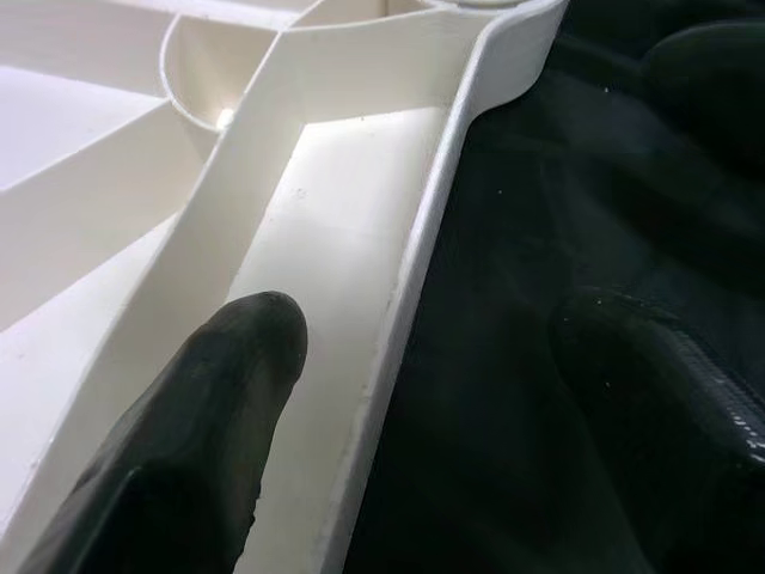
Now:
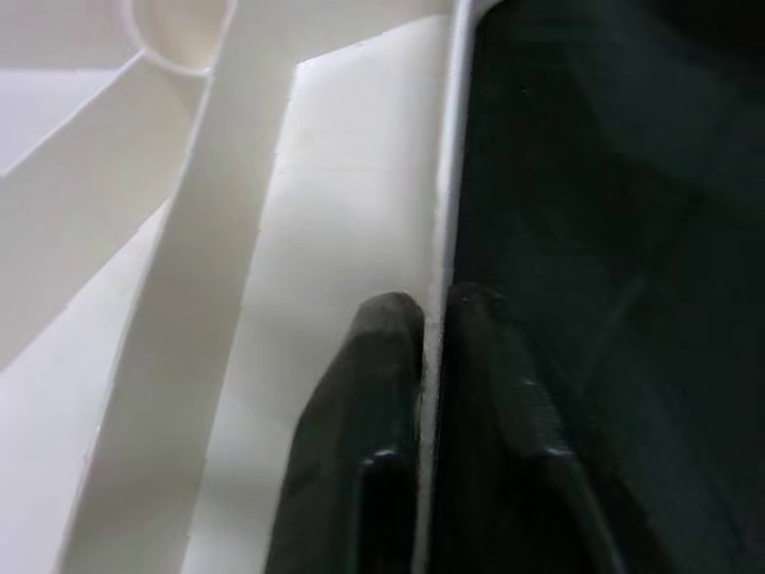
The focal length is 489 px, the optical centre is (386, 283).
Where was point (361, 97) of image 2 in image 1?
[358, 169]
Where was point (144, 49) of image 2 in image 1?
[170, 96]
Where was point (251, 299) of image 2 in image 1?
hidden
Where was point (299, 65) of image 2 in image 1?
[306, 126]
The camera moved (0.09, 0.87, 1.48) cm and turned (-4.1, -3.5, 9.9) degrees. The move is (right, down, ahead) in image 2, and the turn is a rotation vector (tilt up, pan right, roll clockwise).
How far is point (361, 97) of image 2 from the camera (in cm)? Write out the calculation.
In image 1: (358, 169)
Lens distortion: small
Without the rotation = (358, 169) rotated by (4.1, 3.5, -9.9) degrees = (365, 136)
Disparity in y = 136 - 97 = 39 px
Pixels from centre = 136 - 283 = -147 px
Depth = (focal length * move down - pixels from centre * move ahead) / disparity = (489 * 0.87 - (-147) * 1.48) / 39 = (425.43 - (-217.56)) / 39 = 642.99 / 39 = 16.5 cm
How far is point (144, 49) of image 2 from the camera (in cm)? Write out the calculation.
In image 1: (170, 96)
Lens distortion: small
Without the rotation = (170, 96) rotated by (4.1, 3.5, -9.9) degrees = (168, 99)
Disparity in y = 99 - 49 = 50 px
Pixels from centre = 99 - 283 = -184 px
Depth = (focal length * move down - pixels from centre * move ahead) / disparity = (489 * 0.87 - (-184) * 1.48) / 50 = (425.43 - (-272.32)) / 50 = 697.75 / 50 = 14.0 cm
